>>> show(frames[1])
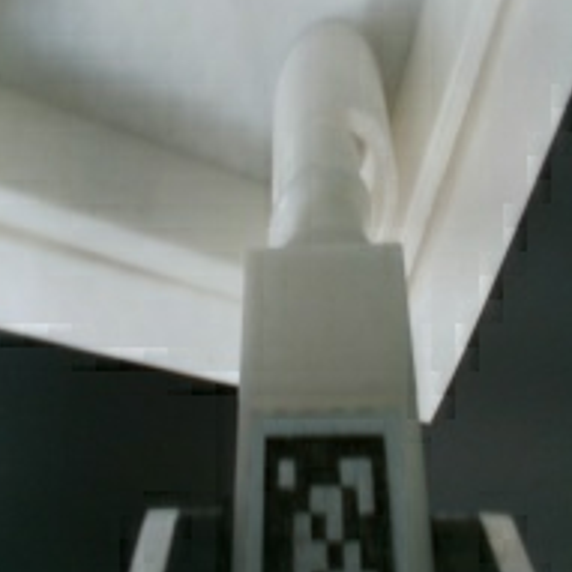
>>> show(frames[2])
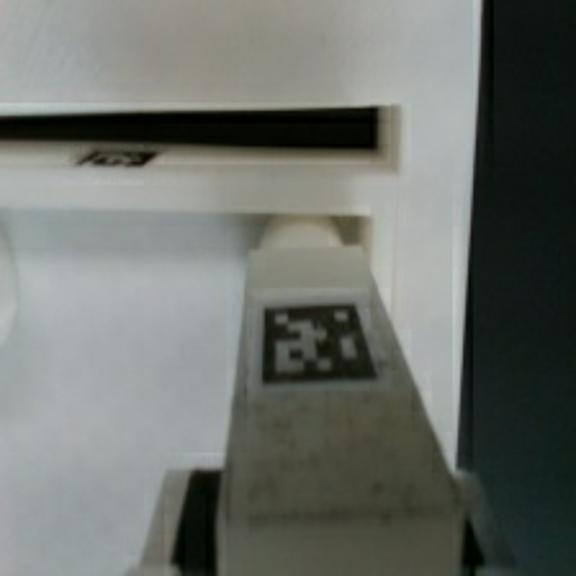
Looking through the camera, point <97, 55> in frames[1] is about 13.2 cm away.
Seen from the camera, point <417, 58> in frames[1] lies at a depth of 12.7 cm.
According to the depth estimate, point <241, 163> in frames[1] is 14.5 cm from the camera.
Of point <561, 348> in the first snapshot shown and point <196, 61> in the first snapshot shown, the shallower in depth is point <196, 61> in the first snapshot shown.
